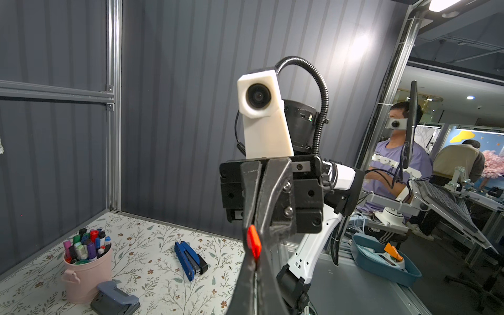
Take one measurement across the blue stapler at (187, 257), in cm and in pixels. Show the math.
Actual size ≈ 12.5 cm
Opposite edges: (179, 243), (198, 273)
Size in the image = √((198 - 179)² + (273 - 243)²) = 36 px
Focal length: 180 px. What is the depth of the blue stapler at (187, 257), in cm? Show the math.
Depth = focal length × actual size / size in the image = 180 × 12.5 / 36 = 62.5 cm
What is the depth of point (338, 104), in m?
0.668
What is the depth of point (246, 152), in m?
0.184
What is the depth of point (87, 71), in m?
0.602
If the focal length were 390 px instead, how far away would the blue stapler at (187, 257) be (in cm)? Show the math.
Depth = focal length × actual size / size in the image = 390 × 12.5 / 36 = 135.4 cm
